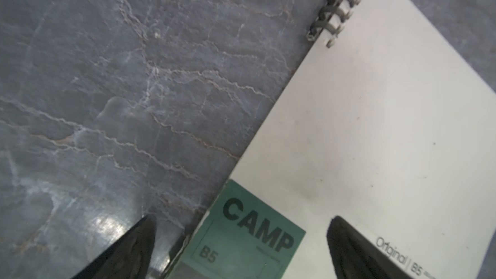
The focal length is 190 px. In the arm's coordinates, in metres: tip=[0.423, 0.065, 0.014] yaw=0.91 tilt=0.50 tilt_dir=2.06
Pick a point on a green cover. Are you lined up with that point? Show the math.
Green cover: at (245, 241)
Where the gripper would land: (240, 215)
Error right in the image: about 0.002 m
Error up in the image: about -0.014 m
Image right, in the arm's axes = (cos(yaw), sin(yaw)) = (cos(0.91), sin(0.91)) = (0.614, 0.790)
Image up, in the arm's axes = (-sin(yaw), cos(yaw)) = (-0.790, 0.614)
Move = error right * image right + error up * image up = 0.002 * (0.614, 0.790) + (-0.014) * (-0.790, 0.614) = (0.012, -0.007) m
Target = tip + move = (0.423, 0.065) + (0.012, -0.007) = (0.435, 0.058) m
Distance to move = sqrt(0.012^2 + (-0.007)^2) = 0.014 m
Lined up (within 0.02 m)? 0.014 < 0.02, so yes
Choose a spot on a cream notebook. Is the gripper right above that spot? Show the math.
Cream notebook: at (381, 145)
Where the gripper would land: (240, 215)
Error right in the image: about 0.088 m
Error up in the image: about 0.033 m
Image right, in the arm's axes = (cos(yaw), sin(yaw)) = (cos(0.91), sin(0.91)) = (0.614, 0.790)
Image up, in the arm's axes = (-sin(yaw), cos(yaw)) = (-0.790, 0.614)
Move = error right * image right + error up * image up = 0.088 * (0.614, 0.790) + 0.033 * (-0.790, 0.614) = (0.028, 0.090) m
Target = tip + move = (0.423, 0.065) + (0.028, 0.090) = (0.451, 0.155) m
Distance to move = sqrt(0.028^2 + 0.090^2) = 0.094 m
Lined up (within 0.02 m)? 0.094 >= 0.02, so no
